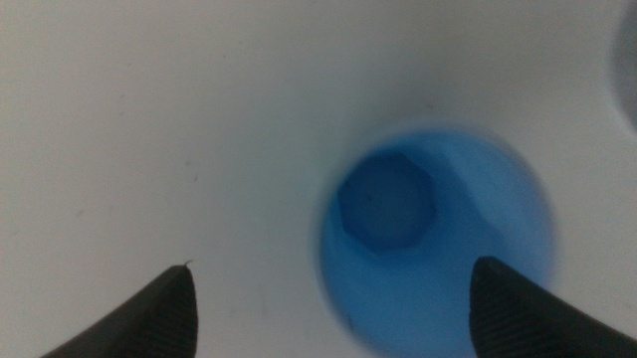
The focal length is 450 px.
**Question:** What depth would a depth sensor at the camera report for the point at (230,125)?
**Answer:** The camera is 20.0 cm from the point at (230,125).

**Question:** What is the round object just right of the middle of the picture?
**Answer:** a blue cup

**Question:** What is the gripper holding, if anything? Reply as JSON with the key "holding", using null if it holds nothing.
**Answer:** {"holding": null}

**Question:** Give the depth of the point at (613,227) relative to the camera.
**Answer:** Maybe 20.7 cm.

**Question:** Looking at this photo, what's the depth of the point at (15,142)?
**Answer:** Its depth is about 19.9 cm.

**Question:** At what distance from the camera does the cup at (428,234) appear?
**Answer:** Approximately 20.9 cm.

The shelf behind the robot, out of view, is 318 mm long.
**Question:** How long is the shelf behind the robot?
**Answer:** 318 mm

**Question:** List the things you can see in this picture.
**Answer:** blue cup, pale surface, two dark gripper fingers, grey object at the right edge

